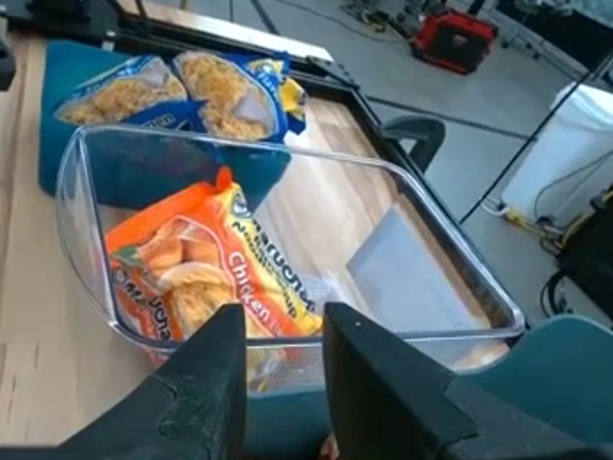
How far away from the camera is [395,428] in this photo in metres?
0.073

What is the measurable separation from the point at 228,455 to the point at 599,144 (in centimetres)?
262.3

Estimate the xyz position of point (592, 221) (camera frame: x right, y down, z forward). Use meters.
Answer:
(1.055, -0.034, 2.280)

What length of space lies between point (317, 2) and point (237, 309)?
4.041 metres

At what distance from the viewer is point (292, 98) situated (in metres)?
0.430

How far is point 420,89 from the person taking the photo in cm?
327.2

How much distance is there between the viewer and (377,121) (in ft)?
2.229

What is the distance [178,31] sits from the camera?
670 millimetres

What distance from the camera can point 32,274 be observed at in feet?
1.103

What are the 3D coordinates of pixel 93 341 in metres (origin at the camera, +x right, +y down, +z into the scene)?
(-0.123, 0.065, 0.320)

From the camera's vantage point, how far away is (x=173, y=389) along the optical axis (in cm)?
6.9

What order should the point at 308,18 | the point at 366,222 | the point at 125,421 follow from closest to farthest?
the point at 125,421 < the point at 366,222 < the point at 308,18

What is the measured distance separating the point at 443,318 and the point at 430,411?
337mm

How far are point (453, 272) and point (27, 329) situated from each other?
10.88 inches

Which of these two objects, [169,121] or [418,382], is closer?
[418,382]

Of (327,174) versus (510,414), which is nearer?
(510,414)

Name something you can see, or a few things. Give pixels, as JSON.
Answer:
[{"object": "clear bin", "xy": [205, 285]}]

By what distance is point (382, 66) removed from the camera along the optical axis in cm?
332.2
